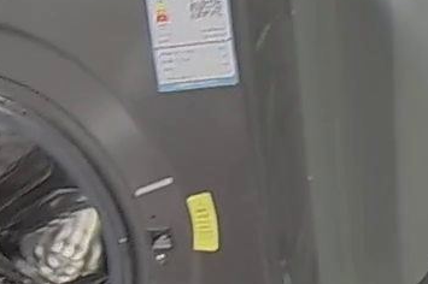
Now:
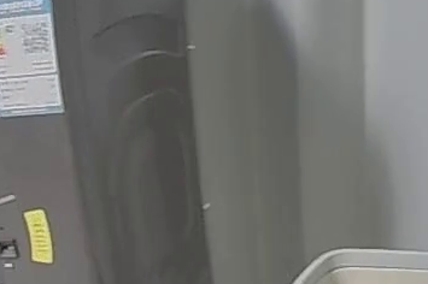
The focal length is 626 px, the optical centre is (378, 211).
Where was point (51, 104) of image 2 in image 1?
[223, 74]
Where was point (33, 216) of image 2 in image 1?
[196, 200]
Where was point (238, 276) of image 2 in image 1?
[330, 249]
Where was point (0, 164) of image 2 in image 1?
[155, 145]
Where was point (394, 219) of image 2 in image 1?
out of view
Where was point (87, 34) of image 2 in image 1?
out of view
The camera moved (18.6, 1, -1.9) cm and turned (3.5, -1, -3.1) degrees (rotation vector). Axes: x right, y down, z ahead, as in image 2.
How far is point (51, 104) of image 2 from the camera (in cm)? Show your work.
Same point in image 1: (223, 74)
Lens distortion: too large to triangulate
Depth by eye ≈ 53.4 cm
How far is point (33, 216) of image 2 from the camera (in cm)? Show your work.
Same point in image 1: (196, 200)
Lens distortion: too large to triangulate
Depth by eye ≈ 57.0 cm
